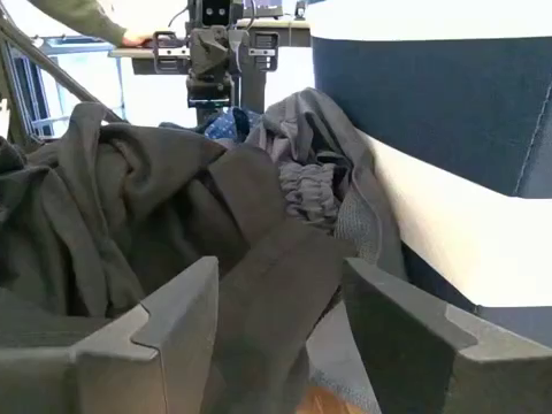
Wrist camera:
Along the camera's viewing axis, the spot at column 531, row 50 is 14.9 cm out.
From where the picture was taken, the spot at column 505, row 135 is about 16.6 cm away.
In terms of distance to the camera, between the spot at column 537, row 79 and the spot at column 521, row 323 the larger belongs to the spot at column 521, row 323.
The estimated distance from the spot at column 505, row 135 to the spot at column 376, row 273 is 11.1 cm.
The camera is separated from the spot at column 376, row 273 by 9.5 cm.
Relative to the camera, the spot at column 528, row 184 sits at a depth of 16.4 cm.
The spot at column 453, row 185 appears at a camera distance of 19.7 cm.
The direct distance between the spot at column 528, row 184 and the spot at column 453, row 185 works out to 3.6 cm.
